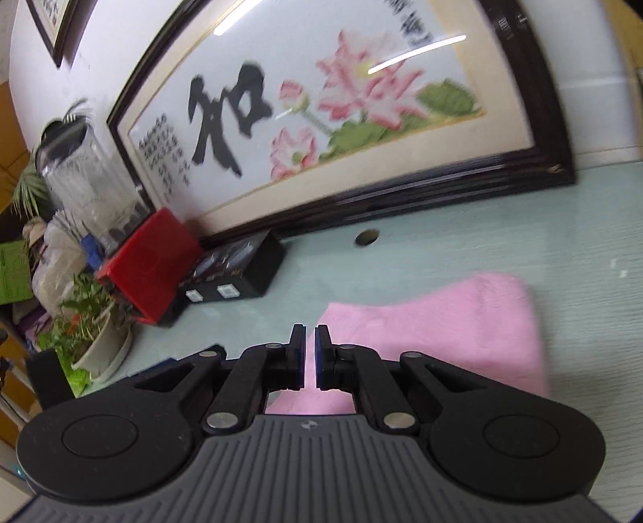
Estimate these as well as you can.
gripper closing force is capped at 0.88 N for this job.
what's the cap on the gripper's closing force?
the closing force is capped at 0.88 N.
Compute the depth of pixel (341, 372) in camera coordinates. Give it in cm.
9.5 cm
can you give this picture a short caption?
a black gripper reaches toward a pink cloth on a pale table beneath a framed lotus painting.
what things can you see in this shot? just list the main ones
gripper, cloth, framed flower painting, potted plant, black box, red object, clear container
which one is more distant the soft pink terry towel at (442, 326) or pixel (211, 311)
Pixel (211, 311)
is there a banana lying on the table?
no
